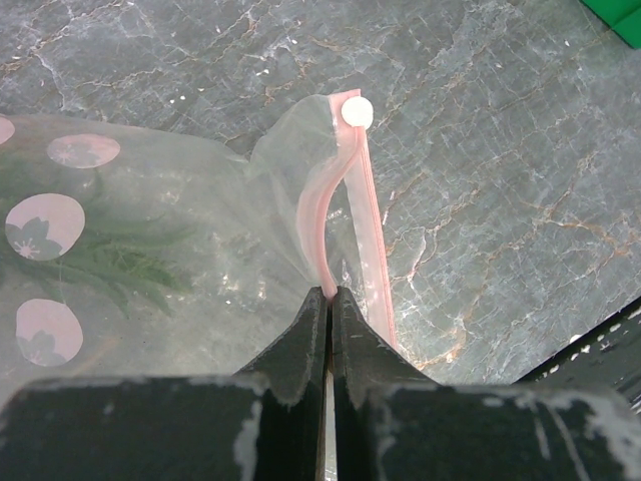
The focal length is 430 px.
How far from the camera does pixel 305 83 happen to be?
12.27 inches

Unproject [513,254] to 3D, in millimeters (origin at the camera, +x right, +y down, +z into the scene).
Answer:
(150, 11, 330)

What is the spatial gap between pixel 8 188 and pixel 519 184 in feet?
1.160

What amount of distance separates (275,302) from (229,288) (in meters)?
0.032

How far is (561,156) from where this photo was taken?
0.346 metres

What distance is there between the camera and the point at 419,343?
309 mm

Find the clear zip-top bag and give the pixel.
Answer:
(105, 252)

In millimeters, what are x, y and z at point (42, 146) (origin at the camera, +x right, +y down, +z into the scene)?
(-172, -58, 273)

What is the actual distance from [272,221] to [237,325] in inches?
2.85

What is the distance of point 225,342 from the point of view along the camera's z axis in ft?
0.949

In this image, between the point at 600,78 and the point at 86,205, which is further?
the point at 600,78

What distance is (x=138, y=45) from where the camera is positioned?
292 millimetres

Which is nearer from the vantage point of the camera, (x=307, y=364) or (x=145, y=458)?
(x=145, y=458)

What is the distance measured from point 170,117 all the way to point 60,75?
72 mm

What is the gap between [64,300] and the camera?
0.894 ft

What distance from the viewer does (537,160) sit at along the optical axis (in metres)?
0.341

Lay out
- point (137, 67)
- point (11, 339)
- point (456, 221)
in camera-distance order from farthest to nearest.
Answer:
point (456, 221)
point (137, 67)
point (11, 339)

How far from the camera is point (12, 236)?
0.875ft
